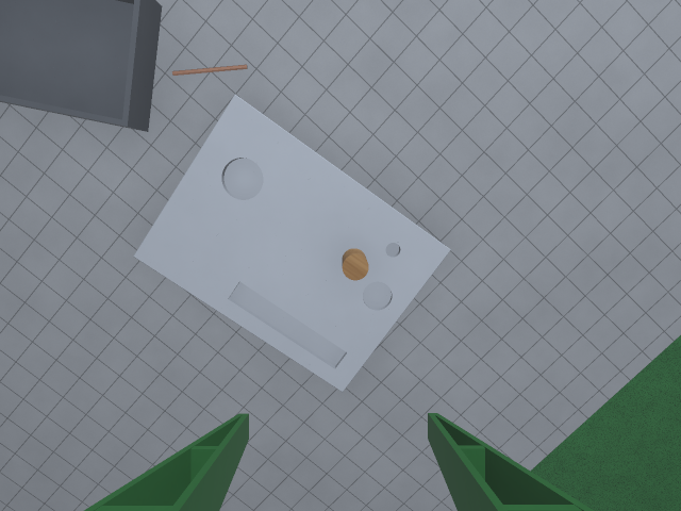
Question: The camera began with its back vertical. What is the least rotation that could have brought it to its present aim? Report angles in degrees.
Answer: 80

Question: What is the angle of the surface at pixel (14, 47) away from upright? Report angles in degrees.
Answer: 90

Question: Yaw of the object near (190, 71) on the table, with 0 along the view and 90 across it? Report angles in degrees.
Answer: 87

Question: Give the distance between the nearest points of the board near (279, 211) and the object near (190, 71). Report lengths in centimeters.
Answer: 2

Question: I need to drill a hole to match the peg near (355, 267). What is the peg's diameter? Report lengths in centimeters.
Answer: 2

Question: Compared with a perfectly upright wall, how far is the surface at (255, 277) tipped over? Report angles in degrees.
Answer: 90

